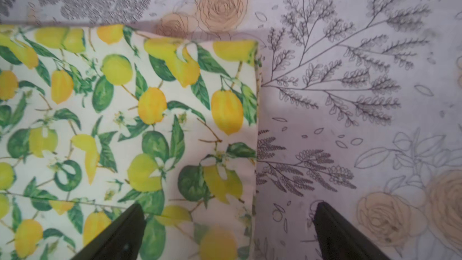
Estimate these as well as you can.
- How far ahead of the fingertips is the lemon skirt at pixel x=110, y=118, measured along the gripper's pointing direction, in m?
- 0.053 m
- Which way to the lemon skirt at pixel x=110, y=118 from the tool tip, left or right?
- left
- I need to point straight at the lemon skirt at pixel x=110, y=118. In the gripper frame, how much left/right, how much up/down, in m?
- left 0.085 m, then up 0.023 m
